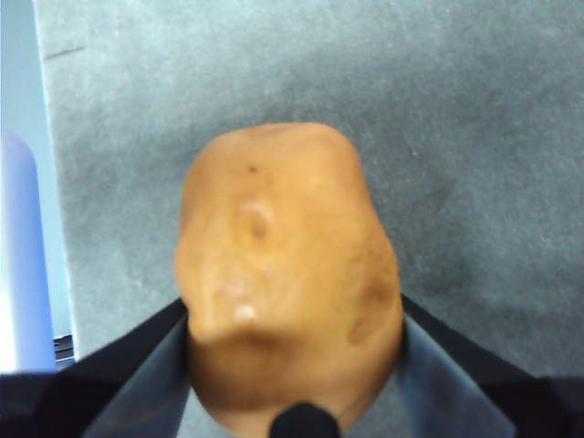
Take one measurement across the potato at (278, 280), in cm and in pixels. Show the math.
True span ~ 5.2 cm
Edge pixels: (180, 293), (396, 265)
Span in the image = sqrt((396 - 180)**2 + (293 - 265)**2) = 218 px
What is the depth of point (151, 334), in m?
0.087
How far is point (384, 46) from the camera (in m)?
0.163
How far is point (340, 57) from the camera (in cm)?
16.5
